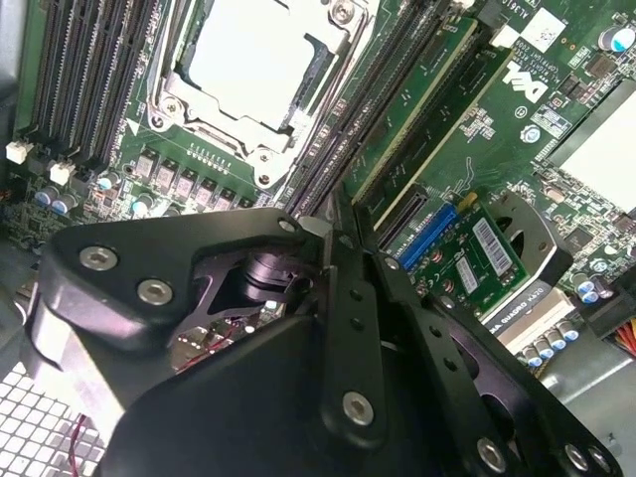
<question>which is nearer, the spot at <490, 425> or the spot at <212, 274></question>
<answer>The spot at <490, 425>.</answer>
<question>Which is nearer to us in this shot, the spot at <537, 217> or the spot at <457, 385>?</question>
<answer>The spot at <457, 385>.</answer>
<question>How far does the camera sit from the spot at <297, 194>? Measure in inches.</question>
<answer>7.8 inches.</answer>
